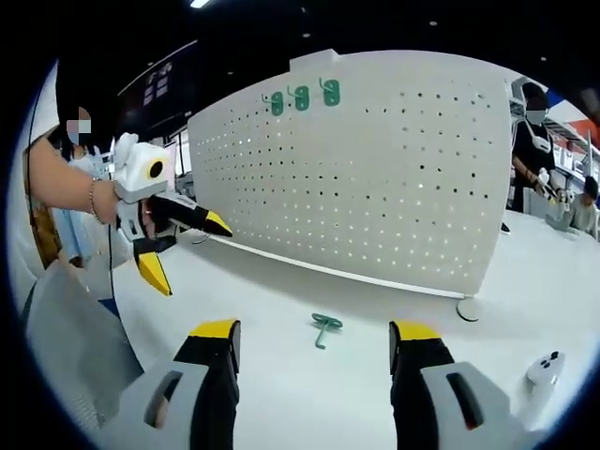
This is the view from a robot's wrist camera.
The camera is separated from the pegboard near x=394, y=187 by 261 millimetres.
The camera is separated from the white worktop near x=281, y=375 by 183 millimetres.
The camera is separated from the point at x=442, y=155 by 209 millimetres.
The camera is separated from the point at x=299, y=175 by 329 millimetres.
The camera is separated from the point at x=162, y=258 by 448 millimetres.
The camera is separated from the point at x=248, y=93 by 310 millimetres.
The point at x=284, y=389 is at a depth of 165 millimetres.
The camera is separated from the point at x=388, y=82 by 202 millimetres.
